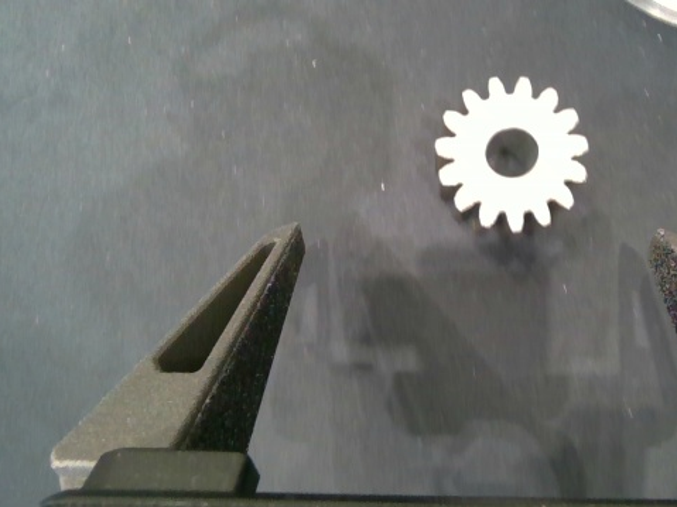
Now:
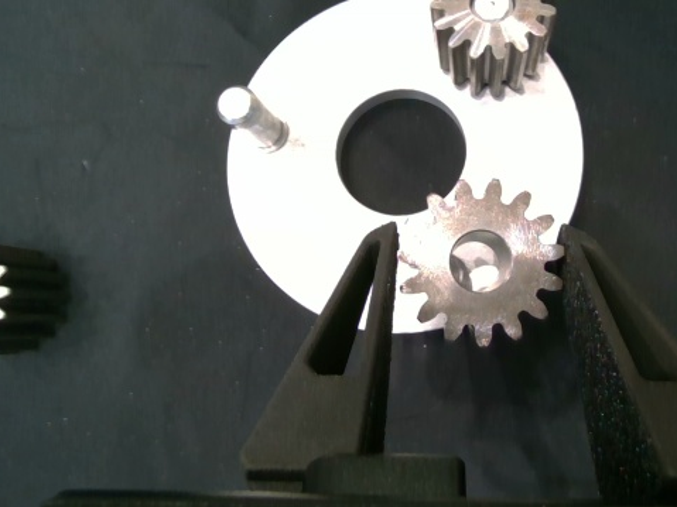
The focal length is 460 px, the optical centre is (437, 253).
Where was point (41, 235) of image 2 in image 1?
out of view
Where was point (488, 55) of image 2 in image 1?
out of view
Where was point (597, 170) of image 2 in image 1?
out of view
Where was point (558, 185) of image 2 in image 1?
out of view
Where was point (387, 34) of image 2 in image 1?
out of view
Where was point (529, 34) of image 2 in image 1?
out of view
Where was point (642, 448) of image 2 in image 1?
on the gripper
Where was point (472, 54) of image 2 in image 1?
out of view
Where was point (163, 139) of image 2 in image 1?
out of view
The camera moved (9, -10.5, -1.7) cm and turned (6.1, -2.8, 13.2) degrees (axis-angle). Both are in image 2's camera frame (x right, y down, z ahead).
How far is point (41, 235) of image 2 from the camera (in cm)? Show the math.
Same point in image 1: out of view, so can't triangulate
Depth by eye ≈ 18.8 cm
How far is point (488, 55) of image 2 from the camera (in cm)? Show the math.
Same point in image 1: out of view, so can't triangulate
Depth by eye ≈ 15.7 cm
